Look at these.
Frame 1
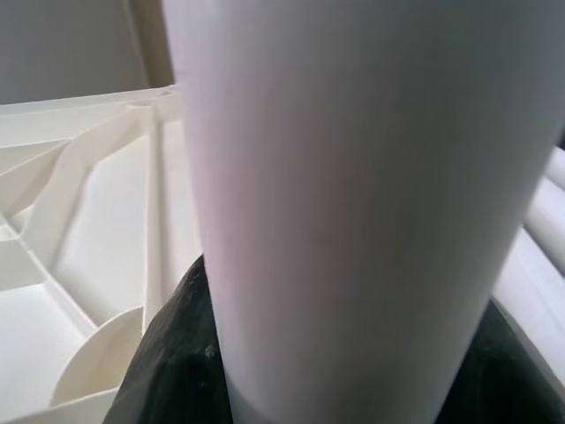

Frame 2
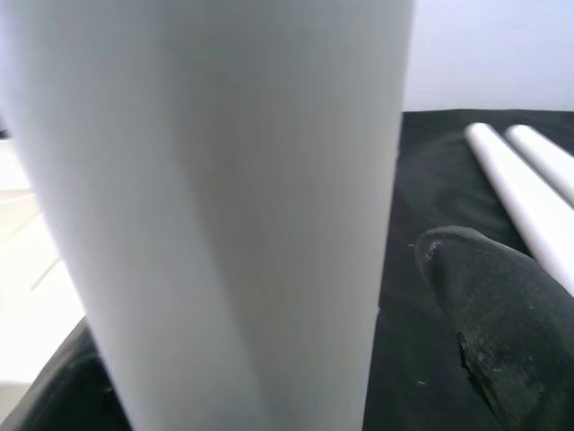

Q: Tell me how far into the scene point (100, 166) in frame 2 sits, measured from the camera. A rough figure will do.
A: About 2 in from the camera.
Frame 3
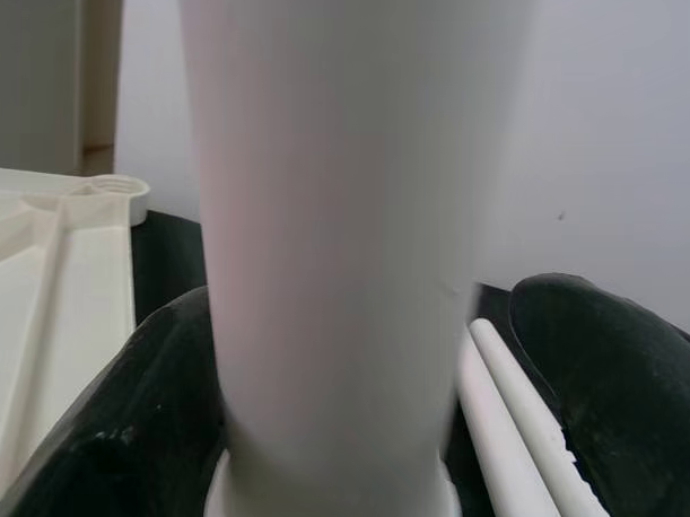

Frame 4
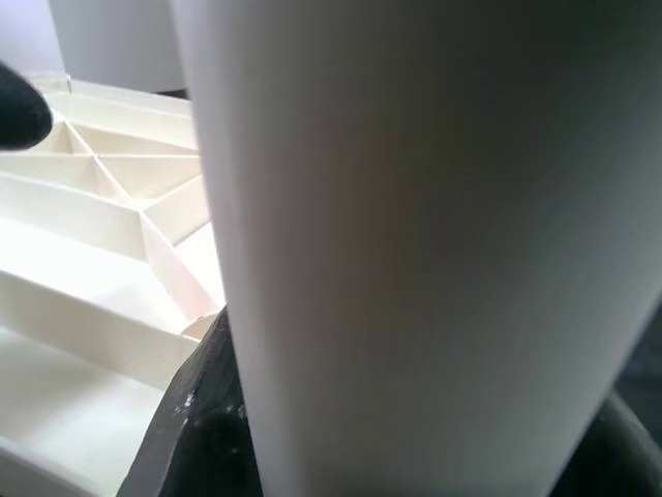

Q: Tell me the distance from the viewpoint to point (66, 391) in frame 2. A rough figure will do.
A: 2 in.
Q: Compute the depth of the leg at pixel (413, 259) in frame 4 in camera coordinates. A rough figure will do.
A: Maybe 2 in.
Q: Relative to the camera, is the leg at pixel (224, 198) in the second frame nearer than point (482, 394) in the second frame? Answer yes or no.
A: Yes.
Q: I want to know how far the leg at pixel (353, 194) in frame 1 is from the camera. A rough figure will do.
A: Looks like 2 in.
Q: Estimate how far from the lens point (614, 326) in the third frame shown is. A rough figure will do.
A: About 3 in.
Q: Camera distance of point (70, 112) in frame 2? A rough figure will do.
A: It's 3 in away.
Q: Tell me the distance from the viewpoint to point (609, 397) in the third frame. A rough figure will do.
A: About 3 in from the camera.
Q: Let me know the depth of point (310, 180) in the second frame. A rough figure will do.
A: Somewhere near 2 in.
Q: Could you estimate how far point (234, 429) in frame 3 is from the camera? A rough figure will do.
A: Roughly 3 in from the viewpoint.
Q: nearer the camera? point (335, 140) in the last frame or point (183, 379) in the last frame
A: It's point (335, 140) in the last frame.
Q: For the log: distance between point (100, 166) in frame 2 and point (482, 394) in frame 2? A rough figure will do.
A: The distance is about 3 in.
